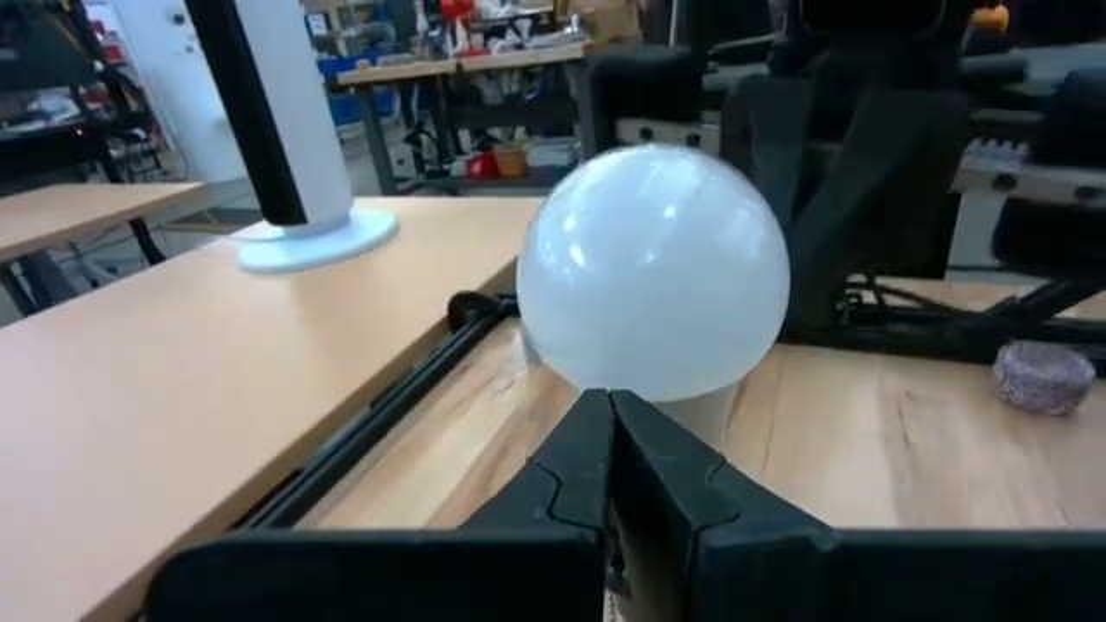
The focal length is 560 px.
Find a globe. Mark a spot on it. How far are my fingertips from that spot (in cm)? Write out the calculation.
Where the fingertips would meet: at (609, 413), depth ≈ 11.0 cm
Globe: at (654, 268), depth ≈ 10.6 cm
Forward = object depth - fingertip depth = 10.6 - 11.0 = -0.4 cm
Right of the fingertips ≈ 0.8 cm
Down from the fingertips ≈ -2.8 cm
Distance = sqrt(forward^2 + right^2 + down^2) = sqrt((-0.4)^2 + 0.8^2 + (-2.8)^2) = 2.9 cm
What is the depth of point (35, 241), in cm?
120.0
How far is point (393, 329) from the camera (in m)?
0.717
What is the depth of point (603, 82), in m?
0.218
